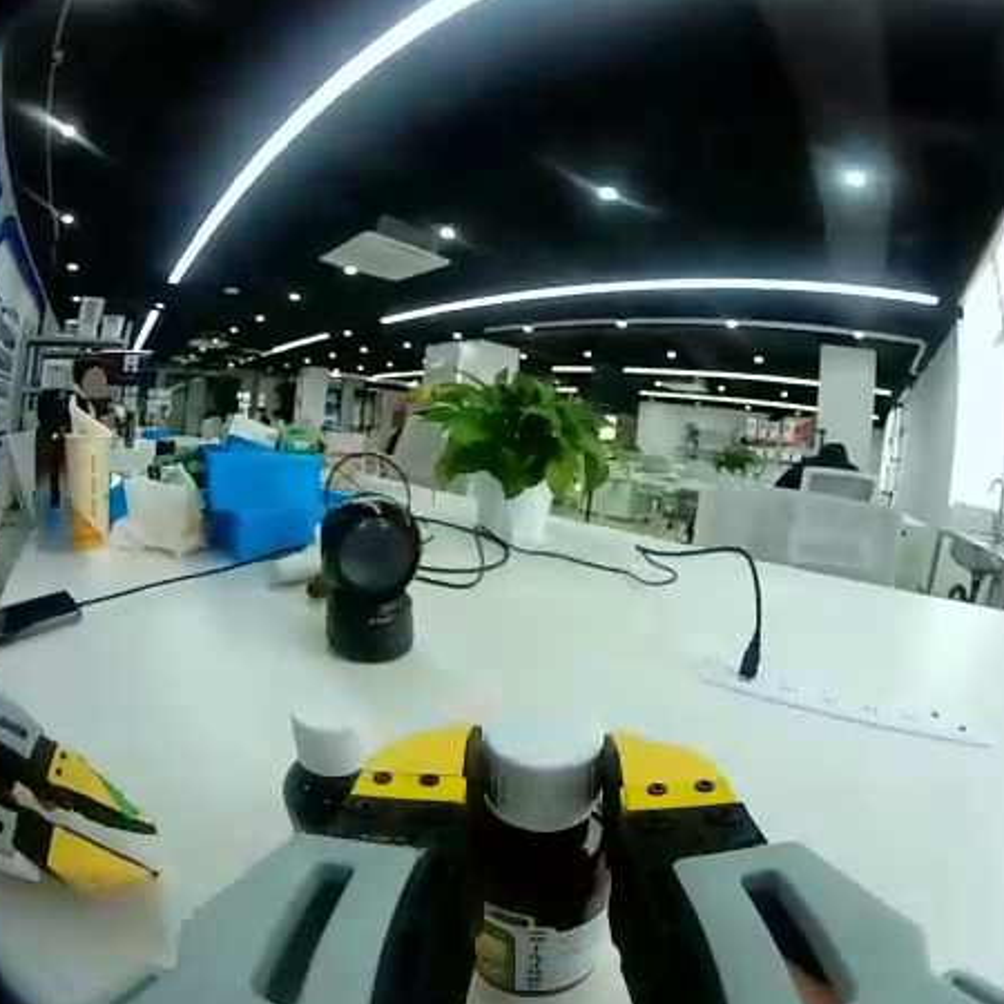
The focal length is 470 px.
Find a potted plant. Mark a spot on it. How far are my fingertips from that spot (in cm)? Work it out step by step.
Where the fingertips would meet: pixel (597, 699), depth ≈ 12.8 cm
Potted plant: pixel (525, 440), depth ≈ 78.8 cm
Ahead = object depth − fingertip depth = 78.8 − 12.8 = 66.0 cm
Right of the fingertips ≈ -6.6 cm
Down from the fingertips ≈ -16.7 cm
Straight-line distance = √(ahead² + right² + down²) = √(66.0² + (-6.6)² + (-16.7)²) = 68.4 cm
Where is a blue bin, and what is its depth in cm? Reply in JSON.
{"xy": [248, 480], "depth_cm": 52.0}
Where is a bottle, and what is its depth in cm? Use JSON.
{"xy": [549, 793], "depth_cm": 8.9}
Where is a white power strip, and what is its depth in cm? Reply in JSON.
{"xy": [808, 701], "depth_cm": 35.7}
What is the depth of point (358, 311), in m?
4.975
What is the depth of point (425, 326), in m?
5.180
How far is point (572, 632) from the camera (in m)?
0.492
